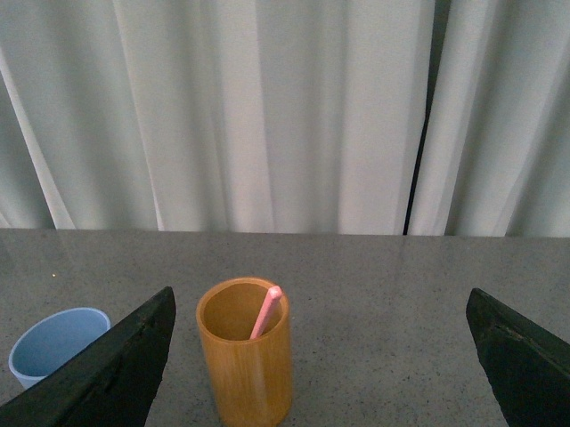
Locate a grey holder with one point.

grey holder not found

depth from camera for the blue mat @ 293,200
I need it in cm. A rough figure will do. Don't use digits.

not visible

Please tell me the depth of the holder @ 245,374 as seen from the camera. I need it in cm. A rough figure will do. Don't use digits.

twenty-nine centimetres

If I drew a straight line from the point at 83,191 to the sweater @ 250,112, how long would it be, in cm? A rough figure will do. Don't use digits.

sweater not visible

